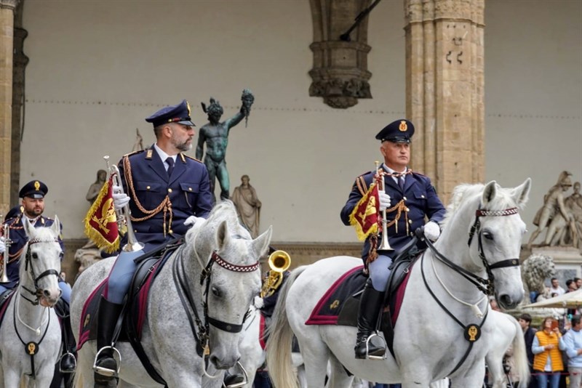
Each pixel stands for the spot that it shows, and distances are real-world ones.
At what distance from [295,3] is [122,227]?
900 inches

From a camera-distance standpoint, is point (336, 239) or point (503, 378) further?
point (336, 239)

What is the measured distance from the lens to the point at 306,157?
98.2 ft

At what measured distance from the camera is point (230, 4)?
1178 inches

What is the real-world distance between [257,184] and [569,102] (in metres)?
8.58

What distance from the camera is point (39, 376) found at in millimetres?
11641

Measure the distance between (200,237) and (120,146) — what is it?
72.9 ft

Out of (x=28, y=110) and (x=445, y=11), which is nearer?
(x=445, y=11)

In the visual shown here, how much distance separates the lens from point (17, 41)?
92.5ft

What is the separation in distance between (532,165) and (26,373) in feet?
70.5

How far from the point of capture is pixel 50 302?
35.2 feet

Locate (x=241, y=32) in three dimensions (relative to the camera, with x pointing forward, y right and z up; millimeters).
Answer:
(29891, -1236, 4016)

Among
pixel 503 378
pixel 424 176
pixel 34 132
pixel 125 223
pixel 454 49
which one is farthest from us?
pixel 34 132

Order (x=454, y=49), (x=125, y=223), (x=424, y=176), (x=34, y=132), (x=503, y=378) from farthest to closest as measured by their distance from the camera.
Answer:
(x=34, y=132) > (x=454, y=49) > (x=503, y=378) > (x=424, y=176) > (x=125, y=223)

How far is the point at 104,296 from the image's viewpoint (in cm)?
763

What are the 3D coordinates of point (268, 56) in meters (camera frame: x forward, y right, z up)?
(29.98, -0.55, 3.43)

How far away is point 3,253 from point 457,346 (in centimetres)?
583

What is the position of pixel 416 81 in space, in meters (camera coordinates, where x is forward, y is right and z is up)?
(21.97, 2.29, 2.06)

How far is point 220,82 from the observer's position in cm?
2953

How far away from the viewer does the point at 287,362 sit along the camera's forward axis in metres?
10.7

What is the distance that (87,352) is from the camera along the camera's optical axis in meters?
8.03

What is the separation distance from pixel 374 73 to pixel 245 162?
4.11 metres
